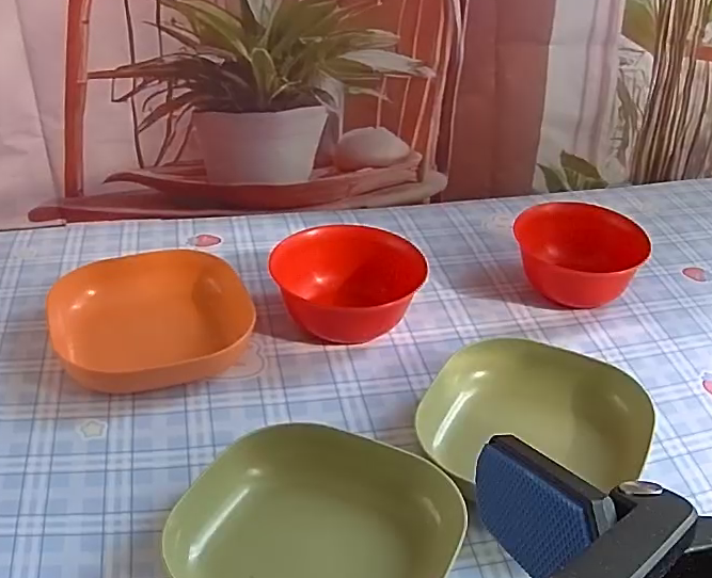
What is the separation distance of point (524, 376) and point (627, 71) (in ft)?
1.699

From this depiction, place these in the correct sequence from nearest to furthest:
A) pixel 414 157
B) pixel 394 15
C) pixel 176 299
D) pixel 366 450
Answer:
pixel 366 450 → pixel 176 299 → pixel 394 15 → pixel 414 157

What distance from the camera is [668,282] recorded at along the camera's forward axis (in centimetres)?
68.5

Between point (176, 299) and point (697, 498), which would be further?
point (176, 299)

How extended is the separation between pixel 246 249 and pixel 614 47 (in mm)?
506

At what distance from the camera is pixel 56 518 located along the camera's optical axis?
0.436 metres

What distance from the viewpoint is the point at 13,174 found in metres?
0.788

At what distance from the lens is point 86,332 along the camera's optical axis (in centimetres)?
58.0

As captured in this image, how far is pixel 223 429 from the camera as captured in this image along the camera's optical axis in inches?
20.24

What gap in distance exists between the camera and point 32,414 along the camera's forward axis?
51.0 cm

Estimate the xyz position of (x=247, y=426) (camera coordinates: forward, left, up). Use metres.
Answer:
(0.518, 0.070, -0.090)

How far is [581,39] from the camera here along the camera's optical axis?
0.866 m

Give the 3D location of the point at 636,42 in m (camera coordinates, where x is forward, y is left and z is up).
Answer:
(0.881, -0.343, 0.285)

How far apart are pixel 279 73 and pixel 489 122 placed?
0.846ft

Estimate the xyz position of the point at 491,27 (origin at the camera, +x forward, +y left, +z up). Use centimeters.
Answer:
(83.2, -15.4, 28.1)

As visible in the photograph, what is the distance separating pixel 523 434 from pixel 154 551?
24.8 cm

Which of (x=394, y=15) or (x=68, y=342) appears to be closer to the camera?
(x=68, y=342)

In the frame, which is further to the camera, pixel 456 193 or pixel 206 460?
pixel 456 193

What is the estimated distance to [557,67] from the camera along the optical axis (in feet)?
2.888

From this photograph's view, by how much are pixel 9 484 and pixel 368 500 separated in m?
0.221

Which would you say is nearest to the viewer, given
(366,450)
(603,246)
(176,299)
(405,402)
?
(366,450)

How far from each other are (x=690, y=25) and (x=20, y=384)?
83.5 centimetres

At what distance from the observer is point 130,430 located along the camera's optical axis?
505 mm
